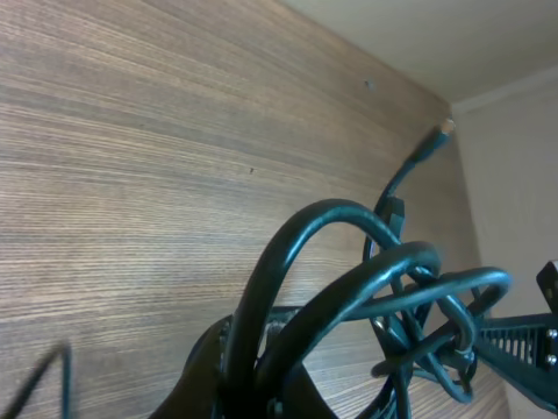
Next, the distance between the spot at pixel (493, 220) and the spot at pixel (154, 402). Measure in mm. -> 780 millimeters
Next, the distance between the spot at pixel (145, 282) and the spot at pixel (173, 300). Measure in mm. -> 30 millimeters
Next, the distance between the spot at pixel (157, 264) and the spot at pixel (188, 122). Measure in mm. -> 143 millimeters
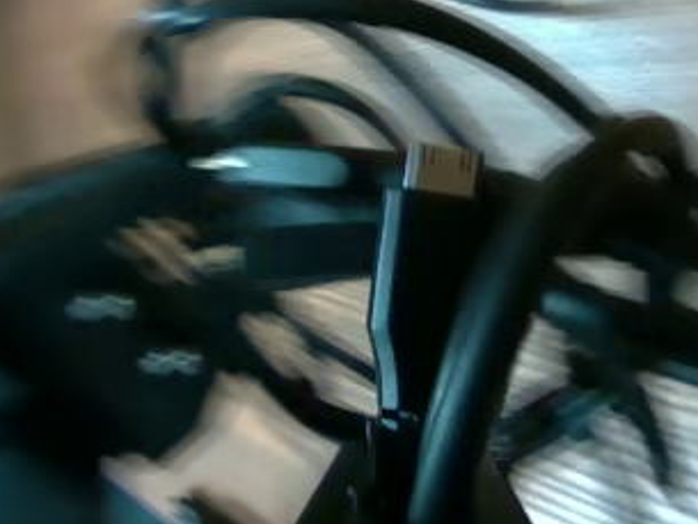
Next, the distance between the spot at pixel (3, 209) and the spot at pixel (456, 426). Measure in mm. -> 132 millimeters
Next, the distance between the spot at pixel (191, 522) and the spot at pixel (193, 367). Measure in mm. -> 506 millimeters
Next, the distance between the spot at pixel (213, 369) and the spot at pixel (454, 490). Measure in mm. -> 105 millimeters
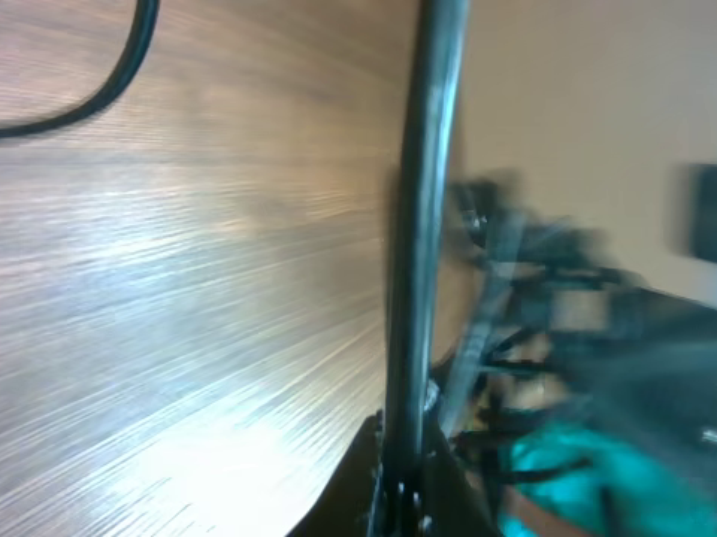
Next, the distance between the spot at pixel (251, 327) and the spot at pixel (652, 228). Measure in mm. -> 622 millimeters
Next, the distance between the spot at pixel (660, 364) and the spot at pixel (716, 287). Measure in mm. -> 659 millimeters
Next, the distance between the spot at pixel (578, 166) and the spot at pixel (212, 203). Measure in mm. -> 597 millimeters
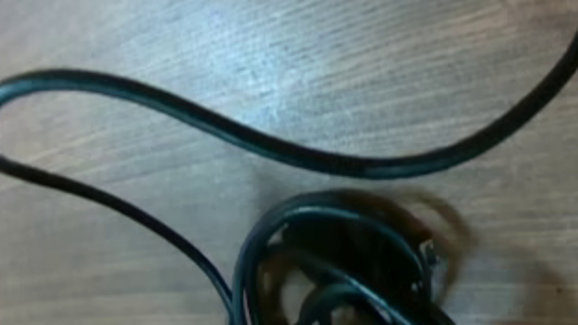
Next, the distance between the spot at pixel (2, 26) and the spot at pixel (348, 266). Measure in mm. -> 262 millimeters
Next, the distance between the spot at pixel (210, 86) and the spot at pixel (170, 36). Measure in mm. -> 34 millimeters
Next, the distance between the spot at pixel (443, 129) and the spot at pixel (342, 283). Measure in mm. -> 73 millimeters
